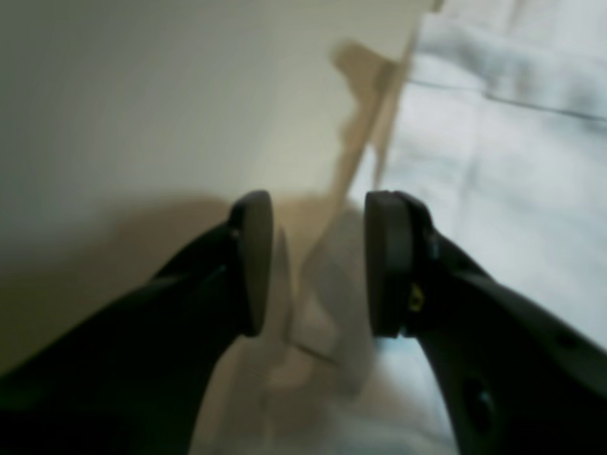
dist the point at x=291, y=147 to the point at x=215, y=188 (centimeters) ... 4
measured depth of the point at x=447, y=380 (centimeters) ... 8
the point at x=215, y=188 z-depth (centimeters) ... 16
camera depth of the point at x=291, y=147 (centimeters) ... 16
